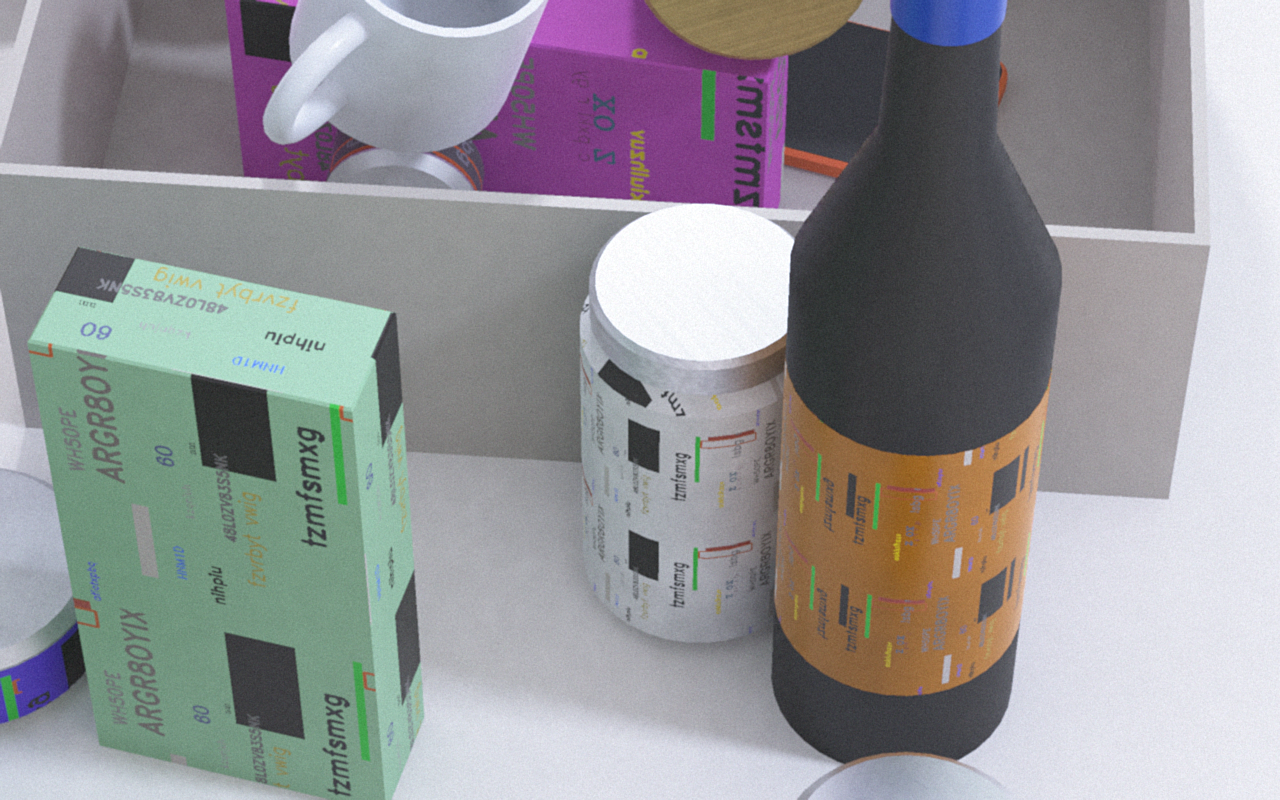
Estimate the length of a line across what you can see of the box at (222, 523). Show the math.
Physical size ≈ 10.0 cm
Endpoints: (62, 535), (409, 511)
Size in pixels = sqrt((409 - 62)^2 + (535 - 511)^2) = 348 px
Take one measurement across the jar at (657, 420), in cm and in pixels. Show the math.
Physical size ≈ 6.4 cm
Endpoints: (581, 416), (781, 428)
Size in pixels = sqrt((781 - 581)^2 + (428 - 416)^2) = 200 px
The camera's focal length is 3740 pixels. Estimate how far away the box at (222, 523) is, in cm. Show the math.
Distance = focal length * physical size / size in pixels = 3740 * 10.0 / 348 = 107.5 cm
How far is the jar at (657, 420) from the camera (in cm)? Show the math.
Distance = focal length * physical size / size in pixels = 3740 * 6.4 / 200 = 119.7 cm
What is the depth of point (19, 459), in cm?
123.9
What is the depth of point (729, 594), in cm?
116.4
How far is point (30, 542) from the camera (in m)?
1.170
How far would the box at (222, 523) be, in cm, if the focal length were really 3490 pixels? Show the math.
Distance = focal length * physical size / size in pixels = 3490 * 10.0 / 348 = 100.3 cm
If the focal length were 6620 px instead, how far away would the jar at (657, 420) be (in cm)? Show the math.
Distance = focal length * physical size / size in pixels = 6620 * 6.4 / 200 = 211.8 cm
